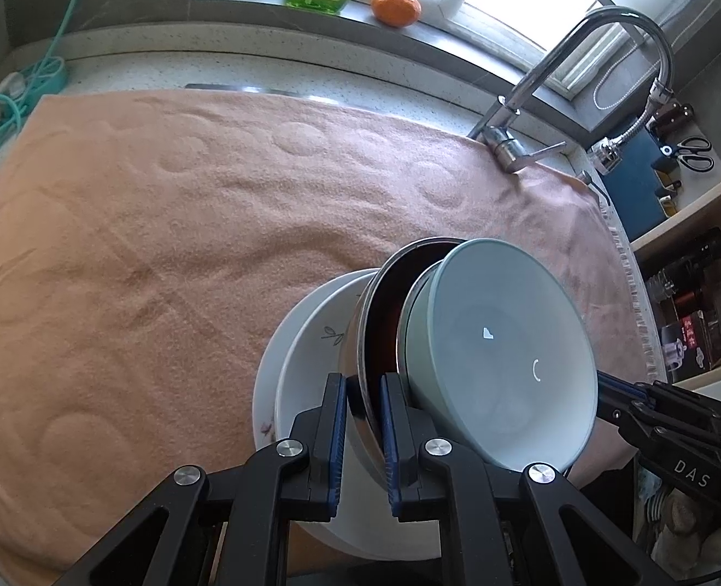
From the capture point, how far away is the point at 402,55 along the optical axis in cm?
42.3

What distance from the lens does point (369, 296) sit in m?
0.133

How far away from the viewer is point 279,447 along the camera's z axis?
0.263 feet

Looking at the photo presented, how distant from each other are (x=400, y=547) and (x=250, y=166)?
0.297 meters

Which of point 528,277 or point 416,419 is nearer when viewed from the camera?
point 416,419

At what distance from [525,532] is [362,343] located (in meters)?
0.084

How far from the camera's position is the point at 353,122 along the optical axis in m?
0.334

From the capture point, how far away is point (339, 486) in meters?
0.073

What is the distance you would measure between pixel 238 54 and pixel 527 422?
537 millimetres

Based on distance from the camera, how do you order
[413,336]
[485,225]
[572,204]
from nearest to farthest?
[413,336]
[485,225]
[572,204]

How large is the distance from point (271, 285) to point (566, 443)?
8.09 inches

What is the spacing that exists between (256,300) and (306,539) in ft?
0.547

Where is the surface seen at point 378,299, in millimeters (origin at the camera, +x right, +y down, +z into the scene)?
(7, 3, 136)

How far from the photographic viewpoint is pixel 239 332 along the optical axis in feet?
0.696

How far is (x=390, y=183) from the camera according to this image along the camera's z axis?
1.004 ft

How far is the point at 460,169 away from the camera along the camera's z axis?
14.37 inches

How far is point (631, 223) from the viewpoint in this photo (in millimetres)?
498

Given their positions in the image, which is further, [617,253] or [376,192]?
[617,253]

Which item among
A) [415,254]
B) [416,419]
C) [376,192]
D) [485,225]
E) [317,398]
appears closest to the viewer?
[416,419]

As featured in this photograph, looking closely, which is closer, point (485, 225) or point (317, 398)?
point (317, 398)

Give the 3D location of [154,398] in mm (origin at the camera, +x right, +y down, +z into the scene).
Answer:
(-129, 65, 175)

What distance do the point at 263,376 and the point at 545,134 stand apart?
689mm

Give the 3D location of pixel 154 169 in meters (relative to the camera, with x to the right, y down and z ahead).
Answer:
(-0.172, -0.103, 0.229)
